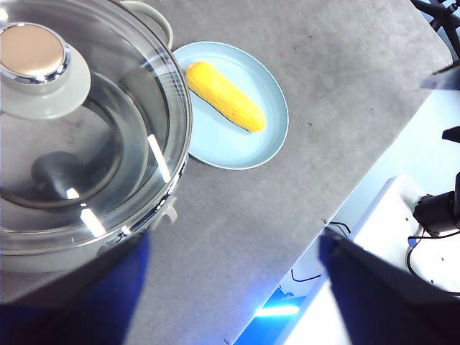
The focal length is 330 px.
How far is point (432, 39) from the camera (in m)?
0.770
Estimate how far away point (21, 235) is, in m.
0.227
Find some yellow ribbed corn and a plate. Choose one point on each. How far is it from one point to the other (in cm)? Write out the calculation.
Yellow ribbed corn: at (208, 83), depth ~ 44.6 cm
Plate: at (221, 144), depth ~ 46.1 cm
Difference across the image ~ 8.4 cm
Depth difference = 46.1 - 44.6 = 1.5 cm
Distance = sqrt(difference across the image**2 + depth difference**2) = sqrt(8.4**2 + 1.5**2) = 8.5 cm
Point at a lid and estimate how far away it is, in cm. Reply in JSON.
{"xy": [95, 139], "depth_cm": 34.5}
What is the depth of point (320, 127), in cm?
54.8
